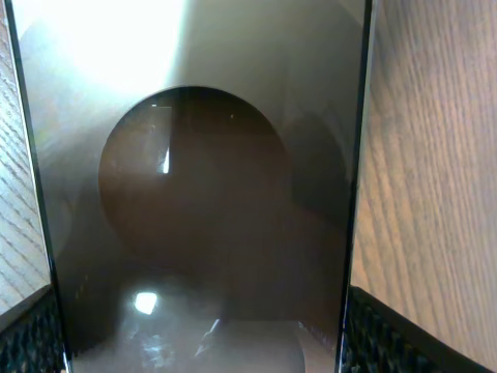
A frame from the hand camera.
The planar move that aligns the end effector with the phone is 0.003 m to the left and 0.056 m up.
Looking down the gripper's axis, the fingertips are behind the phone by 0.010 m.
